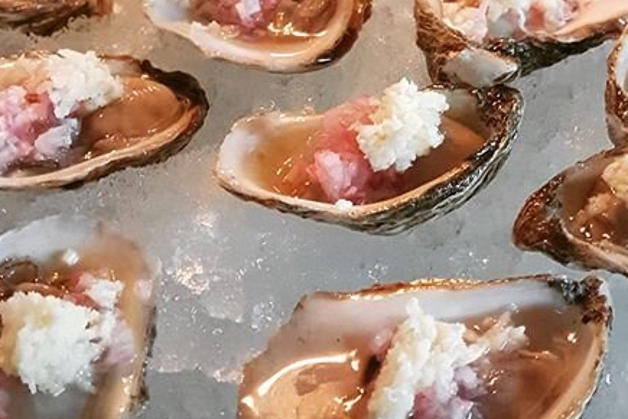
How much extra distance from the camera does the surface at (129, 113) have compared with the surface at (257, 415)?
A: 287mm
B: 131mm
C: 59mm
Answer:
C: 59mm
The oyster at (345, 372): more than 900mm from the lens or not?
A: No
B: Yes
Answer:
A: No
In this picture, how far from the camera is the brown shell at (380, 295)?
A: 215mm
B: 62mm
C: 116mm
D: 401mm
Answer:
D: 401mm
